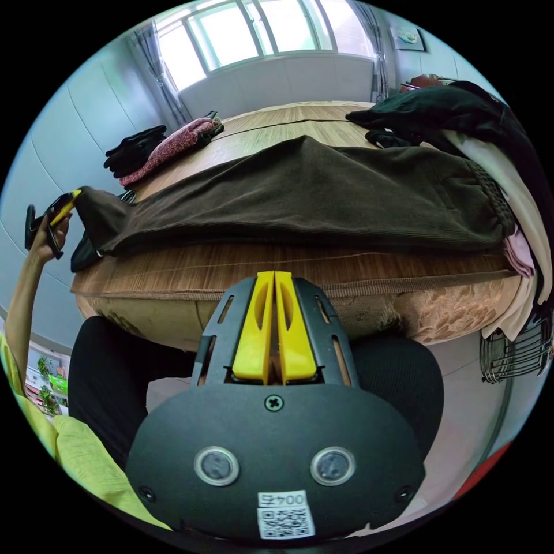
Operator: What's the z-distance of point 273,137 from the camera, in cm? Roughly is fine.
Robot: 45 cm, roughly.
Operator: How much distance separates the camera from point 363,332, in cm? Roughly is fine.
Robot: Estimated at 19 cm.
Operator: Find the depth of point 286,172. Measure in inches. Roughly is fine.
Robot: About 10 in.
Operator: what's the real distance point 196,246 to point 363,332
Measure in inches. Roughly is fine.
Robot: ~12 in
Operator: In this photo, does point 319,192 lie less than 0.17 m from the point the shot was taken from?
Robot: No
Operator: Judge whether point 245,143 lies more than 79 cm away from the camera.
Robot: No
